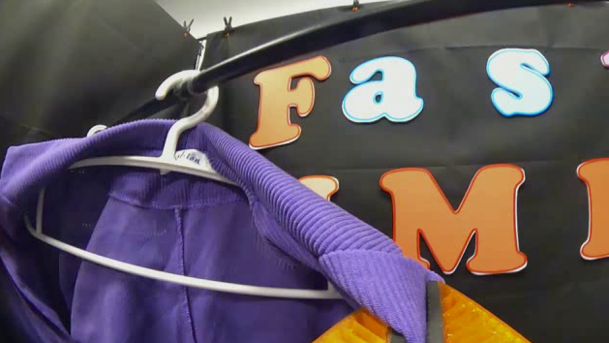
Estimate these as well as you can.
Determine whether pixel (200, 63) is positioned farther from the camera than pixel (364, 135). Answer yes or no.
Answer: yes
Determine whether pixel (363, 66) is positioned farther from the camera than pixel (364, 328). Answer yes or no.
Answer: yes
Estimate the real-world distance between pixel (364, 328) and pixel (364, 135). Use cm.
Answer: 78.7 centimetres
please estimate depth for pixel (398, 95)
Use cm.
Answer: 84.4 centimetres
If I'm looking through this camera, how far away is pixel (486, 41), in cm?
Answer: 76.4 centimetres
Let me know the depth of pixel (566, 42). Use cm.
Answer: 62.6 centimetres
